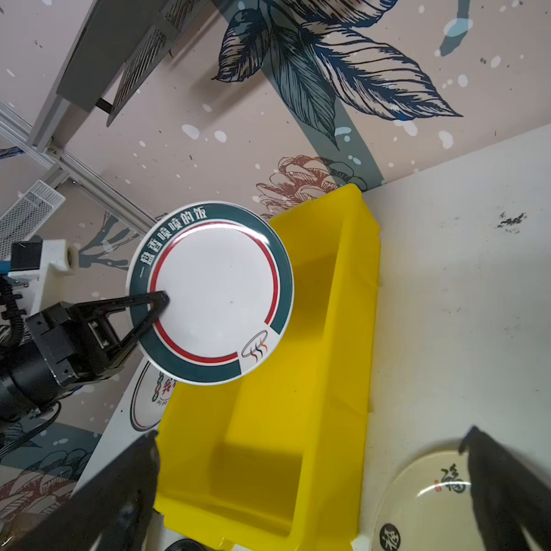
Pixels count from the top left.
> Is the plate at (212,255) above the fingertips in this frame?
Yes.
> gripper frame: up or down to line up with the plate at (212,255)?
You'd move down.
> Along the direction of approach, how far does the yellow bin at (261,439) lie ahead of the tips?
Roughly 19.8 cm.
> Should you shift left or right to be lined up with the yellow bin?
Hmm, left.
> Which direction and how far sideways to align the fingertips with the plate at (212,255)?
My estimate is 11.1 cm left.
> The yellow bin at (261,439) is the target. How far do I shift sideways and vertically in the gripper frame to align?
Go 6.3 cm left and 26.5 cm down.
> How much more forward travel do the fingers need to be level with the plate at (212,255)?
The plate at (212,255): 25.9 cm.
